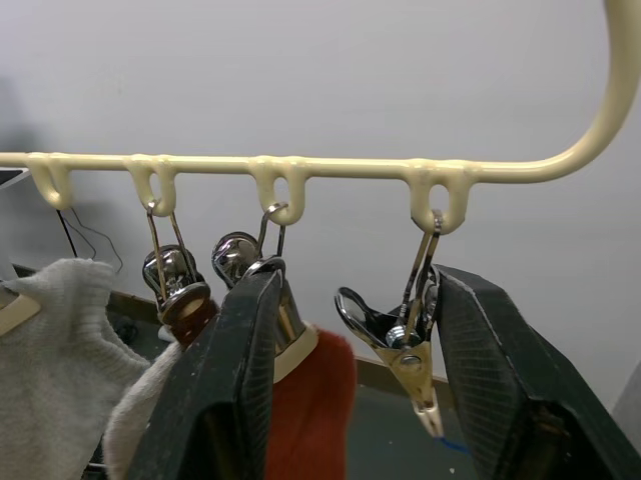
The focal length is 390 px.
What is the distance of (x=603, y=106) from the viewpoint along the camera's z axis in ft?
0.26

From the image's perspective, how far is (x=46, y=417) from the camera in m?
0.14

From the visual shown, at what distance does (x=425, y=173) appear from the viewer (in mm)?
88

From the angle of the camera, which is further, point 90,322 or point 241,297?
point 90,322

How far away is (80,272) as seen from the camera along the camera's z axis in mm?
151

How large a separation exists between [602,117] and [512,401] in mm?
60

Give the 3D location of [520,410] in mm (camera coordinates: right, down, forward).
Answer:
(31, 27, 61)

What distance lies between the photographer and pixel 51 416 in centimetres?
14.5

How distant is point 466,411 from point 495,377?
0.01 meters

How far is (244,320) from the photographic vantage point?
0.07 m

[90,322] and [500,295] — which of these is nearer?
[500,295]

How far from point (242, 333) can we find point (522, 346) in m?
0.05

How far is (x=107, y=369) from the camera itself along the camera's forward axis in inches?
6.15

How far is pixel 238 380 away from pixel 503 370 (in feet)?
0.14

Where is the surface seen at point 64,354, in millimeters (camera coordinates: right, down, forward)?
(-99, 45, 151)

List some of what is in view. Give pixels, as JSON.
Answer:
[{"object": "shiny empty metal clip", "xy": [401, 344]}]

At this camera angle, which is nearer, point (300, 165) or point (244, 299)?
point (244, 299)

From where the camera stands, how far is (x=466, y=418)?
0.08 metres
